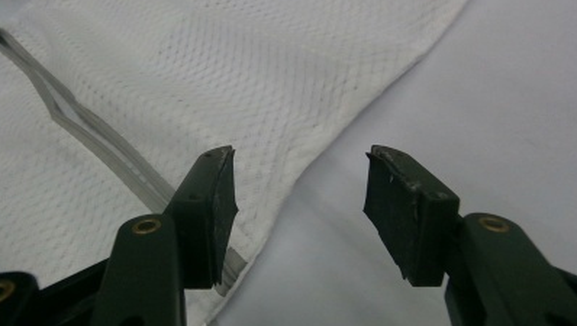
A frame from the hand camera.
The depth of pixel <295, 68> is 183 millimetres.
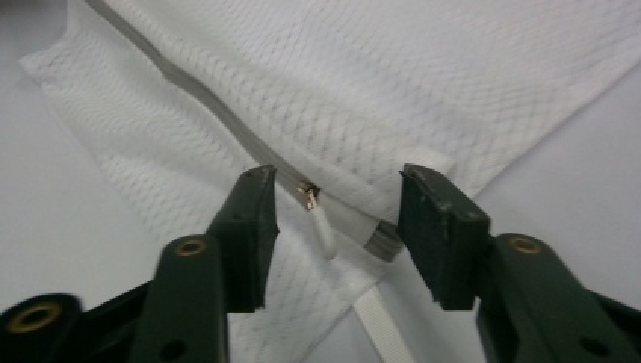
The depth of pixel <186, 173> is 170 millimetres.
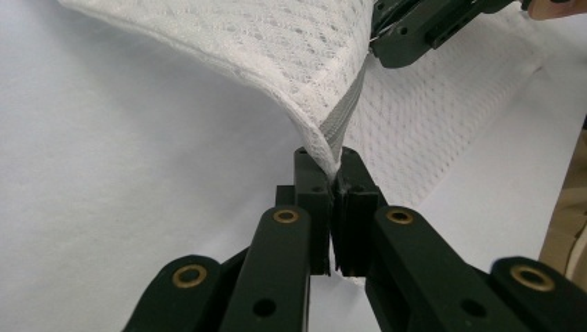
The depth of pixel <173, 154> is 122 millimetres.
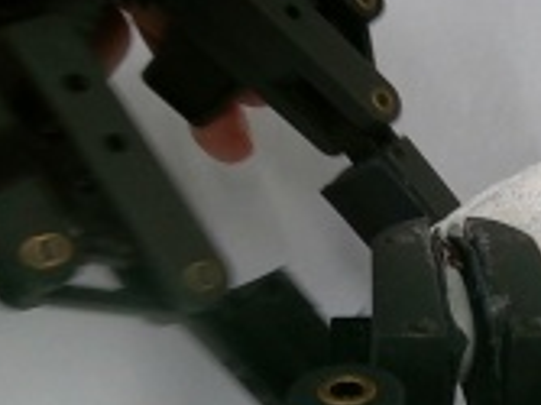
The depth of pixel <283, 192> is 213 millimetres.
